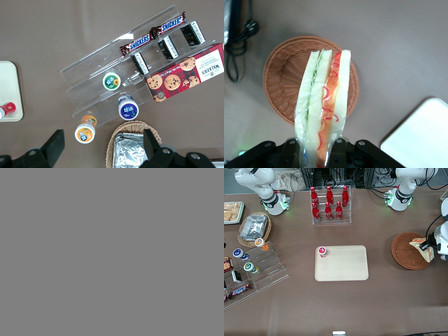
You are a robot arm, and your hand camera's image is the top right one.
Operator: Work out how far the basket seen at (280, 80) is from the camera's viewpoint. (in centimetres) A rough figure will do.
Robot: approximately 45 centimetres
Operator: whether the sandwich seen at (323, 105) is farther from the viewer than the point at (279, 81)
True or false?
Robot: false
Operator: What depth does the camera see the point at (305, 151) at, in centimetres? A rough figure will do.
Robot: approximately 11 centimetres
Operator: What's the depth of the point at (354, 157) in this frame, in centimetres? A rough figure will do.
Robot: approximately 11 centimetres
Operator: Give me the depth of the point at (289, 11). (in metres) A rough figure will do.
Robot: approximately 0.41 metres
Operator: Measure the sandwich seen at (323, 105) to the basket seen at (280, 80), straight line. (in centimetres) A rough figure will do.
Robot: approximately 37 centimetres
